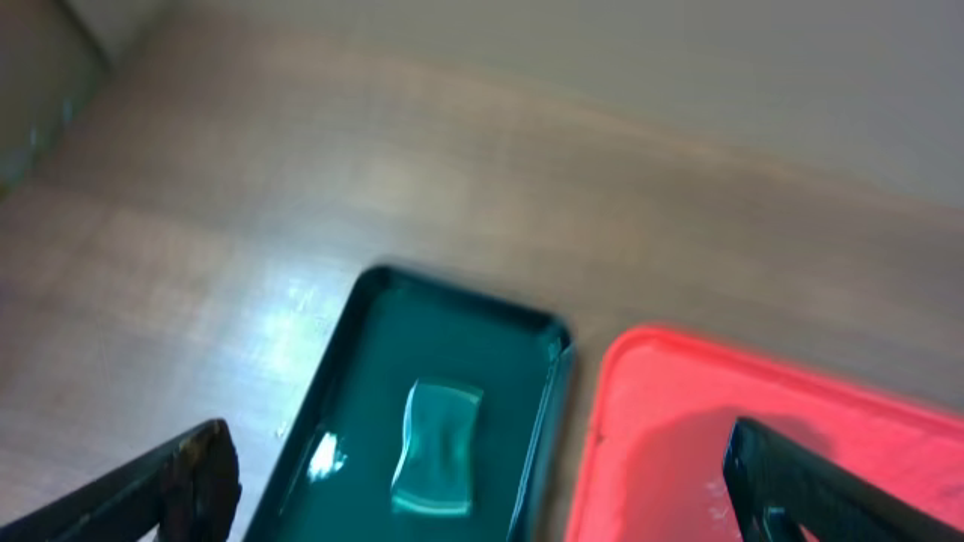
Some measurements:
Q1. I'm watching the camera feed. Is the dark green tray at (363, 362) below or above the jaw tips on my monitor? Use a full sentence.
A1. The dark green tray at (363, 362) appears above the jaw tips in the shot.

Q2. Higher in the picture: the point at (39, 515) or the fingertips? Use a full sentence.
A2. In the picture, the fingertips appear higher than the point at (39, 515).

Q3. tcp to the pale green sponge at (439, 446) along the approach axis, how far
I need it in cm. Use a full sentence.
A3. Along where the gripper points, the separation between its tips and the pale green sponge at (439, 446) is 21 cm.

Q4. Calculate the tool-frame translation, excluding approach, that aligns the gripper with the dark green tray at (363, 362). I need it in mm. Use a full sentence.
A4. The in-plane displacement from the gripper axis to the dark green tray at (363, 362) amounts to 100 mm left and 178 mm down.

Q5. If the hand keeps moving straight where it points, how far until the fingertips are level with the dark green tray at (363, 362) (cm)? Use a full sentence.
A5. The fingertips would draw level with the dark green tray at (363, 362) after a forward move of 27 cm.

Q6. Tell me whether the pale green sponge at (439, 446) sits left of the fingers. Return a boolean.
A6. True

